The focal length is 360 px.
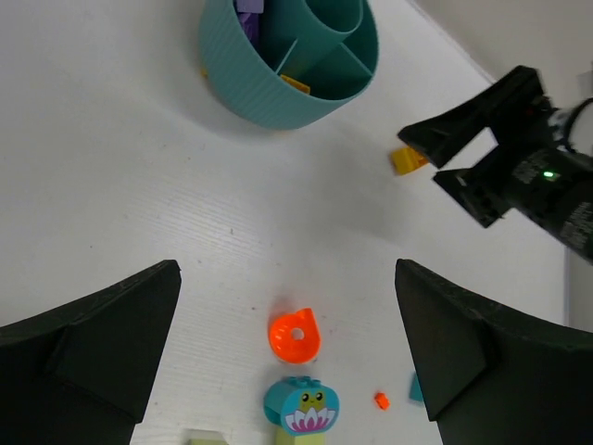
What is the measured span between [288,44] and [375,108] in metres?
0.20

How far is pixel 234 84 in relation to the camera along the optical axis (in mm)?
294

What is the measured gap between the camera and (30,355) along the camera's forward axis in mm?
68

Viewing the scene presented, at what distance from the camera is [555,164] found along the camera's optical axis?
271 millimetres

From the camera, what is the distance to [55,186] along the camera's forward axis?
260 millimetres

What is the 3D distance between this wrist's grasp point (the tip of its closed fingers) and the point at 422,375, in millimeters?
64

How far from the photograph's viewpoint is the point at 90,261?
0.27m

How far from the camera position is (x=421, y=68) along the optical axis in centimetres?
52.4

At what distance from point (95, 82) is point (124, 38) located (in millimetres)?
49

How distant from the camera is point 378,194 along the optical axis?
0.44 metres

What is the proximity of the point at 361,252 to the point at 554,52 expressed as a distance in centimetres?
49.6

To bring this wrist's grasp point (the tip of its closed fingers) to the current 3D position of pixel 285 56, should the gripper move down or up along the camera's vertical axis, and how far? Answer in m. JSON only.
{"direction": "up", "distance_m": 0.146}

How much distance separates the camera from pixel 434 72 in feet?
1.78

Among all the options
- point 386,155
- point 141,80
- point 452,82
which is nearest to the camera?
point 141,80

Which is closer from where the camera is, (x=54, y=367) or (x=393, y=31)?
(x=54, y=367)

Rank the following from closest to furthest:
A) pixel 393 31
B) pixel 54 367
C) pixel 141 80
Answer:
pixel 54 367 → pixel 141 80 → pixel 393 31

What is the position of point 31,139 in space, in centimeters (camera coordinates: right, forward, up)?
(-19.1, 25.5, 6.3)

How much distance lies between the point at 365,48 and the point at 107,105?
234 mm

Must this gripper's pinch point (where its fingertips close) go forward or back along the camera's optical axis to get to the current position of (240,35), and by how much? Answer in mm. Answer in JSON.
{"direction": "forward", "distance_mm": 106}

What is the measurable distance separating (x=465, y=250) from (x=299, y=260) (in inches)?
11.43

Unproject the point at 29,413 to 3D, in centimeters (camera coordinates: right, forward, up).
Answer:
(-5.2, 6.9, -3.5)

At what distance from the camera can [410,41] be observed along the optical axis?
1.704ft

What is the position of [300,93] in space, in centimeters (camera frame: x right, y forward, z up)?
(0.1, 27.5, 10.2)

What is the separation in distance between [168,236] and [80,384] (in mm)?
225

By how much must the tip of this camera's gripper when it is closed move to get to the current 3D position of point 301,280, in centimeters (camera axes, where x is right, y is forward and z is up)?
(0.8, 21.7, -3.7)

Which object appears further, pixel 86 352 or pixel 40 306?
pixel 40 306

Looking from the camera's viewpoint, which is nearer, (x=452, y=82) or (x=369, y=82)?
(x=369, y=82)
